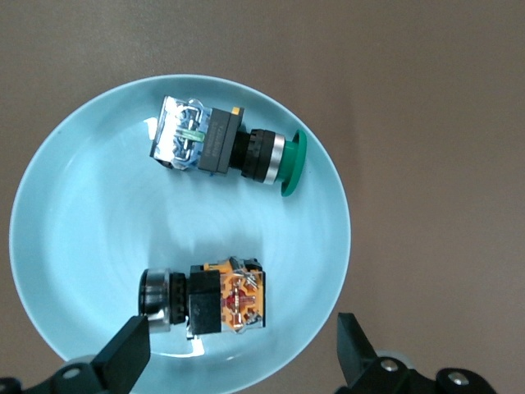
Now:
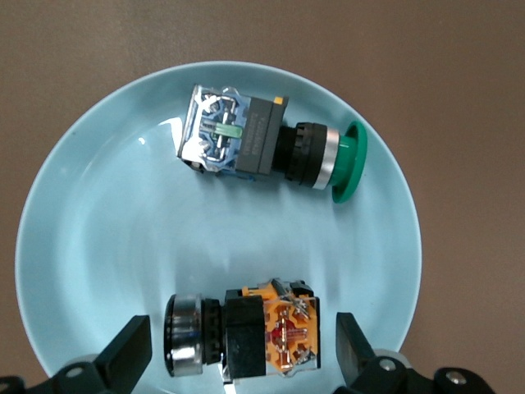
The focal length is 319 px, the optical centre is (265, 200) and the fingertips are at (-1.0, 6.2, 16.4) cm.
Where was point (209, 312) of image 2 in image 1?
[176, 282]
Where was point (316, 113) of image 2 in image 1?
[269, 120]
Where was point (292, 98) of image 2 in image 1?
[248, 107]
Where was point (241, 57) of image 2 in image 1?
[207, 67]
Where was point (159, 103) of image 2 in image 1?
[134, 106]
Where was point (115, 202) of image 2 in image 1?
[95, 191]
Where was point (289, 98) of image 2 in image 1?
[245, 108]
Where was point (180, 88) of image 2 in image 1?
[152, 94]
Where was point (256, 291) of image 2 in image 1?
[215, 267]
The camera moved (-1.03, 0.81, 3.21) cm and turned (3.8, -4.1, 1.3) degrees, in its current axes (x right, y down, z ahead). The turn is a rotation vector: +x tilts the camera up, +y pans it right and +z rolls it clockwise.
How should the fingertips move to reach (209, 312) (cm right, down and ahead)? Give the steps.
In image 1: (176, 282)
Lens distortion: small
Corrected for the turn = (176, 282) rotated by (-3.8, 4.1, -1.3) degrees = (201, 305)
Shift in x = 201 - 209 = -8 px, too small to triangulate
Depth by eye ≈ 14.1 cm
Right of the camera = (x - centre x) · depth / focal length = (209 - 265) · 14.1 / 319 = -2.5 cm
Down from the camera = (y - centre y) · depth / focal length = (312 - 200) · 14.1 / 319 = 5.0 cm
Offset = (right, down, depth) - fingertips = (-2.5, 5.0, 14.1) - (-1.0, 6.2, 16.4) = (-1.5, -1.2, -2.3) cm
Between the fingers? maybe
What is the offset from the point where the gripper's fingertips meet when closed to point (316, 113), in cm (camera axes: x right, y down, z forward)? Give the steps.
In image 1: (269, 120)
Lens distortion: small
Corrected for the turn = (269, 120) rotated by (-3.8, 4.1, -1.3) degrees = (290, 142)
Shift in y = 142 - 113 = 29 px
Pixels from centre = 142 - 200 = -58 px
Depth = (focal length · move down - pixels from centre · move ahead) / shift = (319 · 0.81 - (-58) · 3.21) / 29 = (258.39 - (-186.18)) / 29 = 444.57 / 29 = 15.3 cm
Right of the camera = (x - centre x) · depth / focal length = (316 - 265) · 15.3 / 319 = 2.4 cm
Down from the camera = (y - centre y) · depth / focal length = (113 - 200) · 15.3 / 319 = -4.2 cm
Offset = (right, down, depth) - fingertips = (2.4, -4.2, 15.3) - (-1.0, 6.2, 16.4) = (3.4, -10.4, -1.1) cm
Between the fingers? no
